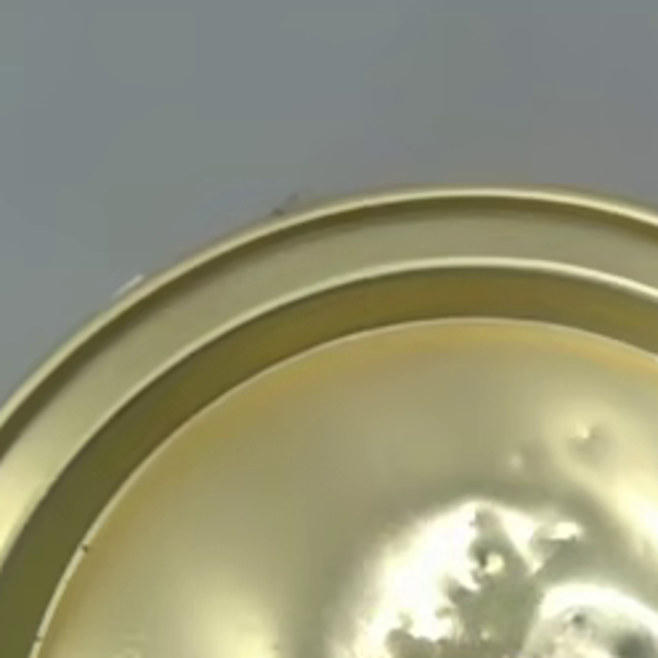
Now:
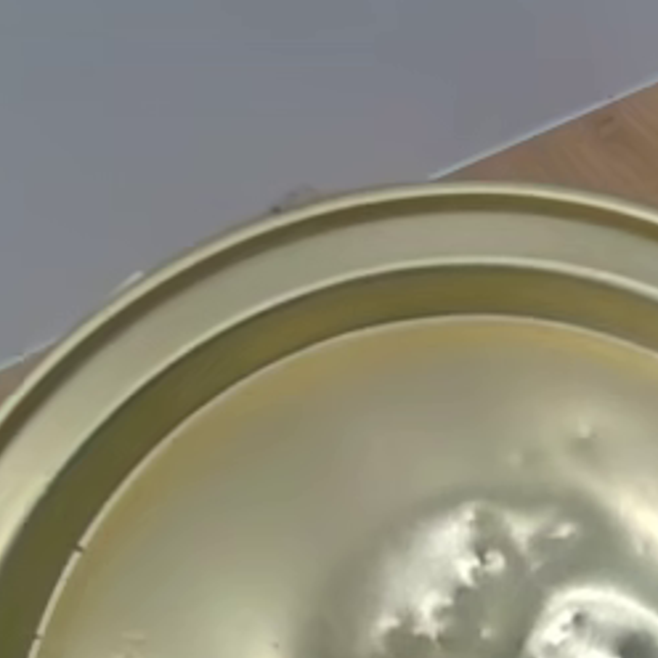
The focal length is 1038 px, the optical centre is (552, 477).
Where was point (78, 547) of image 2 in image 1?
moved
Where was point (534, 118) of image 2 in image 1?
hidden
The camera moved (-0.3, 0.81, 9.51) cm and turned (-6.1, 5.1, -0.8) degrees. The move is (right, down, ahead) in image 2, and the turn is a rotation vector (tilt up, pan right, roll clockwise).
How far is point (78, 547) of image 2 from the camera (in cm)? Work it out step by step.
In image 1: it moved, so can't triangulate
Depth ~ 15.4 cm
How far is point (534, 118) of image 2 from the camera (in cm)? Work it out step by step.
In image 1: hidden, so can't triangulate
Depth ~ 32.8 cm
